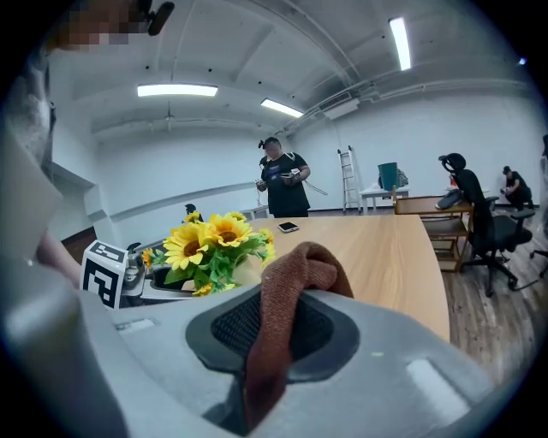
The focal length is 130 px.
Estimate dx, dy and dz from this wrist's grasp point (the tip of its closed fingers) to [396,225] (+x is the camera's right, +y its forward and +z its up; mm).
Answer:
(449, 269, 29)

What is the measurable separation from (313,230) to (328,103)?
3.745m

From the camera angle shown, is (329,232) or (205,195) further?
(205,195)

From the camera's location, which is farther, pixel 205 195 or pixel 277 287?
pixel 205 195

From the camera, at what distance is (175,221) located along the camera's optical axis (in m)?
2.374

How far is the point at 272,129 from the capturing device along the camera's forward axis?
3.654 metres

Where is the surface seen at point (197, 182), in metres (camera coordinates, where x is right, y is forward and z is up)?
(-1.793, 2.613, 0.824)

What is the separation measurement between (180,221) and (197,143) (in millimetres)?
1876

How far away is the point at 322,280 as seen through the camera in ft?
0.288

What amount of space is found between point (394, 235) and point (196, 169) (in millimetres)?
3360

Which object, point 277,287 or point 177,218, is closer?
point 277,287

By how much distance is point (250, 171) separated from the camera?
3.474 m

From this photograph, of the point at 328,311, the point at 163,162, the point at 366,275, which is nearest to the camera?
the point at 328,311

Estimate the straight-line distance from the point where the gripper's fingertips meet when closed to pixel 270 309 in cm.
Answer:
2.7

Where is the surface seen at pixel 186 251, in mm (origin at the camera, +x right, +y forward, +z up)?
(-141, 175, -52)

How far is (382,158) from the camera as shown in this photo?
2603 mm

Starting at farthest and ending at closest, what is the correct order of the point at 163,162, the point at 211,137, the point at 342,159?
the point at 342,159, the point at 211,137, the point at 163,162

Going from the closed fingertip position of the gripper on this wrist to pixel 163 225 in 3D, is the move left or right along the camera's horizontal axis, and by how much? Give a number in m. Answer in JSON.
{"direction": "left", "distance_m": 2.355}

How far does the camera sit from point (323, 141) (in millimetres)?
3690

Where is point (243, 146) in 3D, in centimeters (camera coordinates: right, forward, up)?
(-92.0, 330.3, 203.5)

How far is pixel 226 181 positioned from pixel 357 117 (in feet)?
13.093

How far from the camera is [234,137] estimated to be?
3104 mm

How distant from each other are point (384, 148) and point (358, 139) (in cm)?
74.7

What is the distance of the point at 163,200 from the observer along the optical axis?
218.7 centimetres

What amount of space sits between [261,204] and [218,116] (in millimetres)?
2547

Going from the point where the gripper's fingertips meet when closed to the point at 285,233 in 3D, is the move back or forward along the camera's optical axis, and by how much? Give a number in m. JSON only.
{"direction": "forward", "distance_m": 0.523}

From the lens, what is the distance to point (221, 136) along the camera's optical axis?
287.9 centimetres
